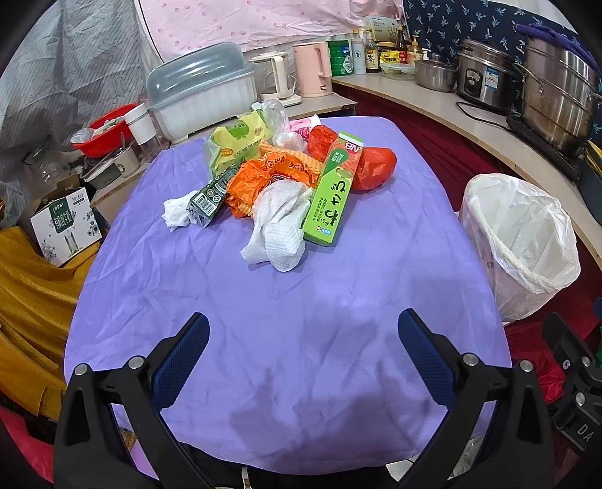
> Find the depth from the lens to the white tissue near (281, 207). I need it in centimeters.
Around 27.2 cm
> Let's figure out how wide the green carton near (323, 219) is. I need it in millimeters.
Around 40 mm
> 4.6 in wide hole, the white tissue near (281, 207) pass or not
Yes
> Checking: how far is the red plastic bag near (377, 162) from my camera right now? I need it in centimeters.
Around 30.8 cm
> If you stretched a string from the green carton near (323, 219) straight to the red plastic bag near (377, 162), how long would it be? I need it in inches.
Around 5.0 in
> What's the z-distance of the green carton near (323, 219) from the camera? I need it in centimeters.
Around 27.2 cm
